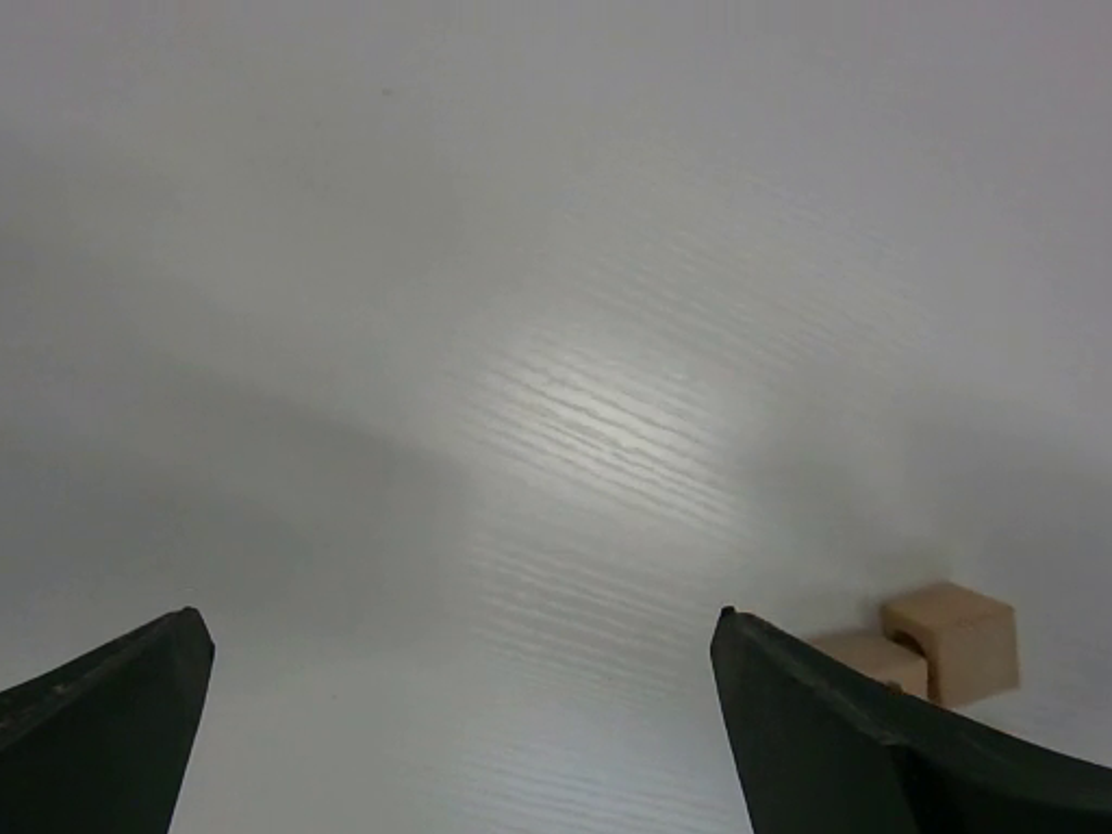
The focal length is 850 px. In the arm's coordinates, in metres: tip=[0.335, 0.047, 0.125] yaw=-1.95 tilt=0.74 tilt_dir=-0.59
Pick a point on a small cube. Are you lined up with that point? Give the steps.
Small cube: pixel (952, 624)
Where the gripper would land if lowered straight down: (401, 527)
Error right in the picture ≈ 0.175 m
Error up in the picture ≈ -0.035 m
Picture right, in the arm's axes = (cos(yaw), sin(yaw)) = (cos(-1.95), sin(-1.95)) = (-0.370, -0.929)
Picture up, in the arm's axes = (-sin(yaw), cos(yaw)) = (0.929, -0.370)
Move = error right * picture right + error up * picture up = 0.175 * (-0.370, -0.929) + (-0.035) * (0.929, -0.370) = (-0.097, -0.150) m
Goal = tip + move = (0.335, 0.047) + (-0.097, -0.150) = (0.238, -0.103) m
Length of the move = sqrt((-0.097)^2 + (-0.150)^2) = 0.179 m
Lined up (within 0.02 m)? 0.179 >= 0.02, so no
